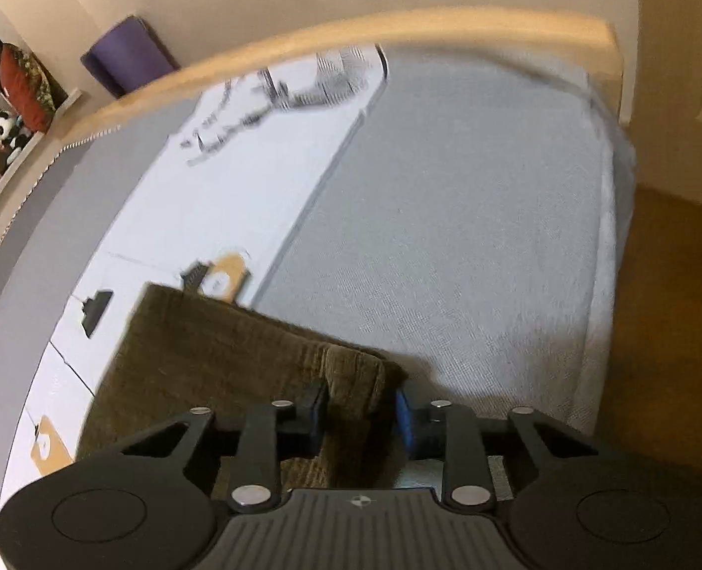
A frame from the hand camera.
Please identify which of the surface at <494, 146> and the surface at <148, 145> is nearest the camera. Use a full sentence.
Between the surface at <494, 146> and the surface at <148, 145>, the lens is nearest to the surface at <494, 146>.
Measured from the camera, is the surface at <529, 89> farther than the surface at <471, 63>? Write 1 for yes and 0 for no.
0
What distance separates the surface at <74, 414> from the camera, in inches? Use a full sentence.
In camera coordinates, the surface at <74, 414> has a depth of 11 inches.
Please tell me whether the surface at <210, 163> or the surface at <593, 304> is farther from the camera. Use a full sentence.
Comparing how far the surface at <210, 163> and the surface at <593, 304> are from the camera, the farther is the surface at <210, 163>.
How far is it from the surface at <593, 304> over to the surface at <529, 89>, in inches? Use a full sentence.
The surface at <593, 304> and the surface at <529, 89> sit about 9 inches from each other.
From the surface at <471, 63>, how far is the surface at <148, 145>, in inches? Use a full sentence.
The surface at <148, 145> lies at a distance from the surface at <471, 63> of about 20 inches.
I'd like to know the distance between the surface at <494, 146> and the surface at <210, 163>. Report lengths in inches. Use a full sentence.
A straight line from the surface at <494, 146> to the surface at <210, 163> would be 12 inches long.
